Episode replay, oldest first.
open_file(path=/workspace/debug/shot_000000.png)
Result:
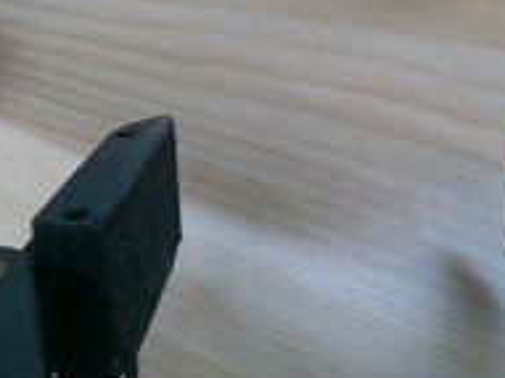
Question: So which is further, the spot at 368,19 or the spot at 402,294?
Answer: spot at 368,19

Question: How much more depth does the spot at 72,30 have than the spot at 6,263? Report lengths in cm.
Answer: 8.2

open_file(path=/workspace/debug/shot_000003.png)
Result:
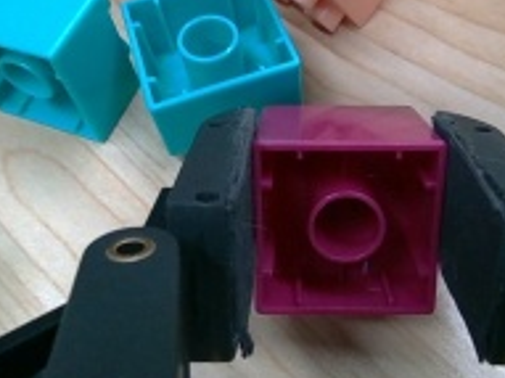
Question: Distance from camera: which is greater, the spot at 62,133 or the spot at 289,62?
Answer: spot at 62,133

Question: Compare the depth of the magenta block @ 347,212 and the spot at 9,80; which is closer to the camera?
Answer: magenta block @ 347,212

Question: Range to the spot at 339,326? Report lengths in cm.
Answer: 10.8

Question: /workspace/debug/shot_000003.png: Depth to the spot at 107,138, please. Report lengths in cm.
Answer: 13.8

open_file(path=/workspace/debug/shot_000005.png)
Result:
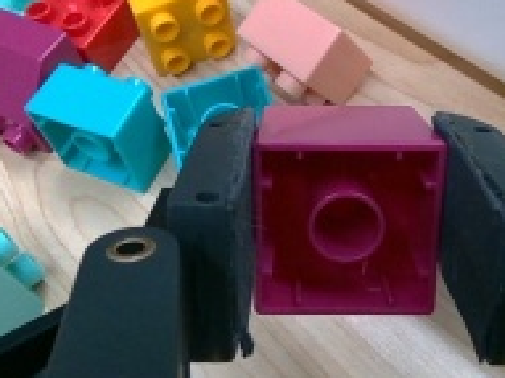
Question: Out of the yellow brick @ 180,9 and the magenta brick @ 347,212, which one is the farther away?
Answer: yellow brick

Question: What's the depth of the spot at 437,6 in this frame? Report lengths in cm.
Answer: 17.3

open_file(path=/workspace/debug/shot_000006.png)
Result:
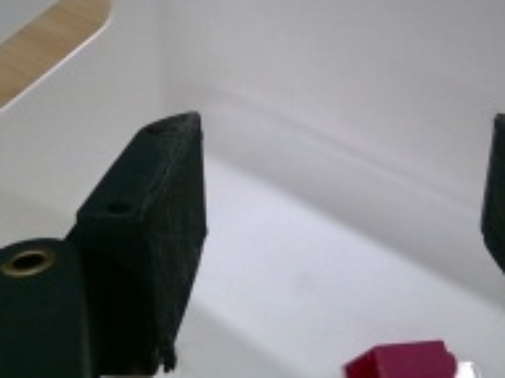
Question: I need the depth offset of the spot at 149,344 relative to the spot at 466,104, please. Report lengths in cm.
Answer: -15.7

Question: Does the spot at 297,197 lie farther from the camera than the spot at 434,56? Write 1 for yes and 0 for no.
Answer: 1

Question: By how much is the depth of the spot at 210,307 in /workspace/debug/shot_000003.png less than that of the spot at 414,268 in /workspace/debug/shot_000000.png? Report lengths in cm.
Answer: 3.5

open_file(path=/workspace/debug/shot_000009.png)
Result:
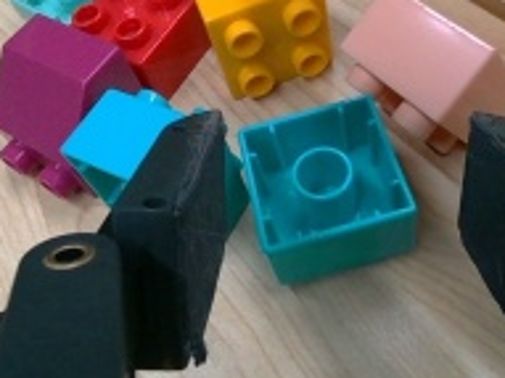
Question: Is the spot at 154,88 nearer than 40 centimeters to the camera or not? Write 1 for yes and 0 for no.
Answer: 1

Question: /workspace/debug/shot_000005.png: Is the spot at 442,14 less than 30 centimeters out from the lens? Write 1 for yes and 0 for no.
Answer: 1

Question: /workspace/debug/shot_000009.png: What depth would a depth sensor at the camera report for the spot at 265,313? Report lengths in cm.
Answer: 13.3

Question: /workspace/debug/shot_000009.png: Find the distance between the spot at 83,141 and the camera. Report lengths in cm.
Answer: 12.8

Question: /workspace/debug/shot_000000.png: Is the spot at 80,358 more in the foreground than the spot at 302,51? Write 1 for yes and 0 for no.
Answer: 1

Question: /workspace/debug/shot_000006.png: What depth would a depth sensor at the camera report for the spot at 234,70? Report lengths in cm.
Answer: 31.7

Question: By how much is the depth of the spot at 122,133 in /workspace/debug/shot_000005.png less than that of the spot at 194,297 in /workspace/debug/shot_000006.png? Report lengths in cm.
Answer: 11.5

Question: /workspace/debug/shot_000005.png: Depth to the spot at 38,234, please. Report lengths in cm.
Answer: 18.5

